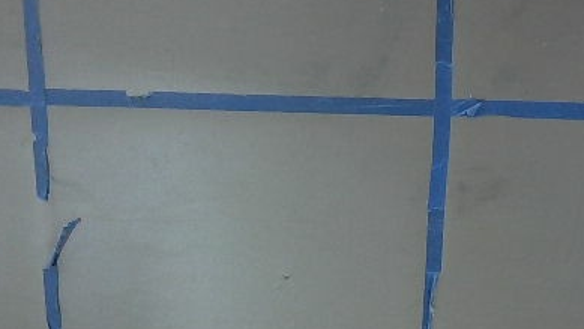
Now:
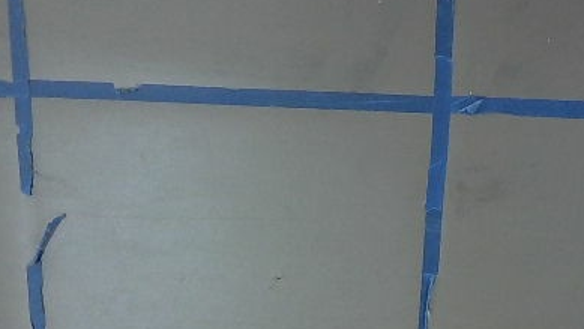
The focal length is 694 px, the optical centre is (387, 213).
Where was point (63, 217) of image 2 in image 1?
[78, 221]
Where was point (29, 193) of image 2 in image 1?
[45, 198]
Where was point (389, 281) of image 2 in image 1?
[394, 279]
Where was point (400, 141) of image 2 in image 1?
[402, 144]
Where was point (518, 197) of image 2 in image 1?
[517, 196]
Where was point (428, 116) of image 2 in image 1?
[429, 119]
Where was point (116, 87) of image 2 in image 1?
[128, 95]
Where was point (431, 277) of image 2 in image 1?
[434, 275]
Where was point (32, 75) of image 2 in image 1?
[47, 85]
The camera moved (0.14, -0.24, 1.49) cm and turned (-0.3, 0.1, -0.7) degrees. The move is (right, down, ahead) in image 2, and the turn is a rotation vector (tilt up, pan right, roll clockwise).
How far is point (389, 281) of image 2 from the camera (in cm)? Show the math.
Same point in image 1: (394, 279)
Lens distortion: small
With the camera's turn undone = (394, 279) rotated by (0.3, -0.1, 0.7) degrees = (392, 275)
Parallax in y = 275 - 281 = -6 px, too small to triangulate
Depth by eye ≈ 42.9 cm
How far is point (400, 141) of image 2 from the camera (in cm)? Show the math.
Same point in image 1: (402, 144)
Lens distortion: small
With the camera's turn undone = (402, 144) rotated by (0.3, -0.1, 0.7) degrees = (402, 141)
Parallax in x = 402 - 400 = 2 px, too small to triangulate
Depth by eye ≈ 40.8 cm
